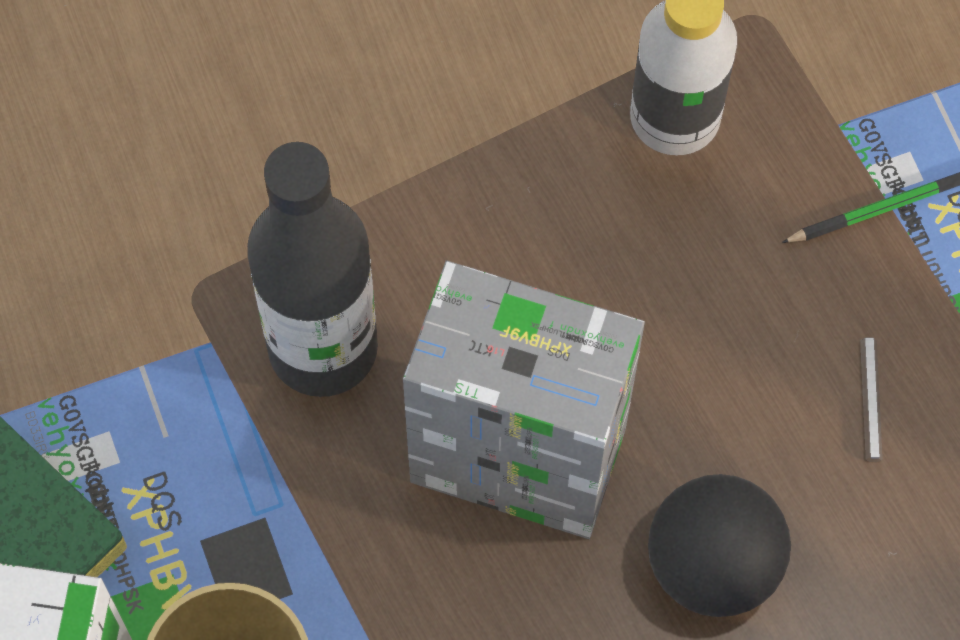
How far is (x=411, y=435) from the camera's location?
1.31m

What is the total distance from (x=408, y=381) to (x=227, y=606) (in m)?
0.15

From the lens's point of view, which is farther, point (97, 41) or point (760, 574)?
point (97, 41)

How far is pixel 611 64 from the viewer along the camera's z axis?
2.50 meters

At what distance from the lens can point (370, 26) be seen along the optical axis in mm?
2517

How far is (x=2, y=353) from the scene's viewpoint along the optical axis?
2.40 meters

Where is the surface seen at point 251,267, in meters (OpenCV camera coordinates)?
(-0.112, -0.026, 1.286)

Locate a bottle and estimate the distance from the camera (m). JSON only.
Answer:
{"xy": [682, 74], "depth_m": 1.371}

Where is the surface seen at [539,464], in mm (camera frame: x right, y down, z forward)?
(29, 71, 1290)

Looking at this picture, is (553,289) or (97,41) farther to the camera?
(97,41)

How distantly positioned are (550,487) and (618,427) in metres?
0.05

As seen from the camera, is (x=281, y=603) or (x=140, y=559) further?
(x=140, y=559)

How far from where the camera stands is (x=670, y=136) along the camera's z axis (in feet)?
4.72

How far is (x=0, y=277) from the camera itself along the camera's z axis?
242.4cm

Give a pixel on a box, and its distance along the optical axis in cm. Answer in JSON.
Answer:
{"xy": [519, 398], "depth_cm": 123.3}

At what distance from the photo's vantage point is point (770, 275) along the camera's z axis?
1.44 meters

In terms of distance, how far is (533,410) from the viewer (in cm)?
123.1

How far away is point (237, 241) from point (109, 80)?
20.9cm

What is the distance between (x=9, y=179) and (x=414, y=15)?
0.42 meters
